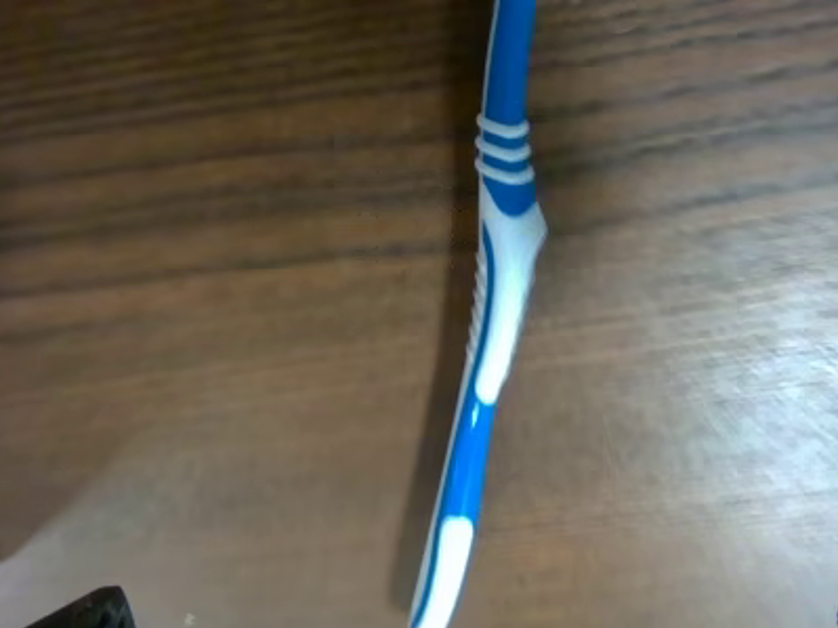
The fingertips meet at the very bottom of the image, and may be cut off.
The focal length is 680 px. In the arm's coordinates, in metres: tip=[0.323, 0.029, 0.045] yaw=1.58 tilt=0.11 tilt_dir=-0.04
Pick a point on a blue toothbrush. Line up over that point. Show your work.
Blue toothbrush: at (513, 229)
Going straight down, the gripper lands at: (464, 425)
Gap right in the image ≈ 0.007 m
Gap up in the image ≈ 0.042 m
Image right, in the arm's axes = (cos(yaw), sin(yaw)) = (cos(1.58), sin(1.58)) = (-0.009, 1.000)
Image up, in the arm's axes = (-sin(yaw), cos(yaw)) = (-1.000, -0.009)
Move = gap right * image right + gap up * image up = 0.007 * (-0.009, 1.000) + 0.042 * (-1.000, -0.009) = (-0.042, 0.007) m
New position = tip + move = (0.323, 0.029) + (-0.042, 0.007) = (0.281, 0.036) m
Distance to move = sqrt((-0.042)^2 + 0.007^2) = 0.043 m
Lined up before moving (within 0.02 m)? 0.043 >= 0.02, so no
